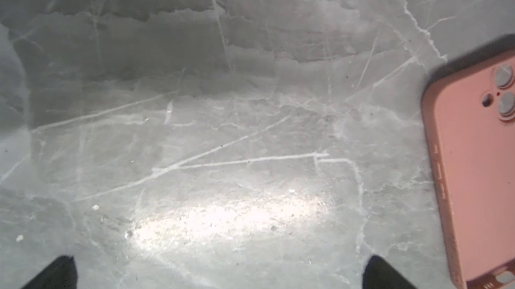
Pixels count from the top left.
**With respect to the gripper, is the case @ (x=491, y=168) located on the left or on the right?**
Right for the case @ (x=491, y=168).

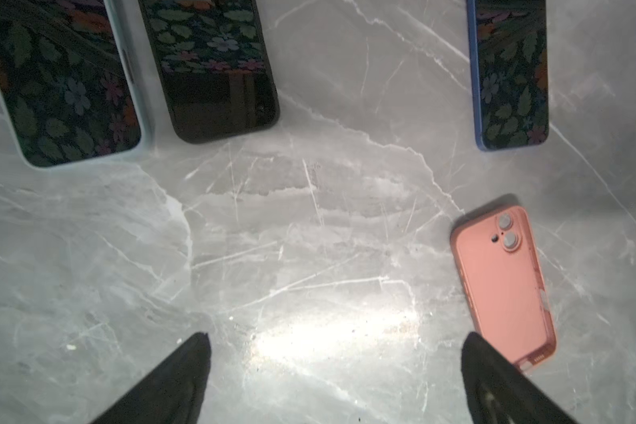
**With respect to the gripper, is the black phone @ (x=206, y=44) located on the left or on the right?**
Left for the black phone @ (x=206, y=44).

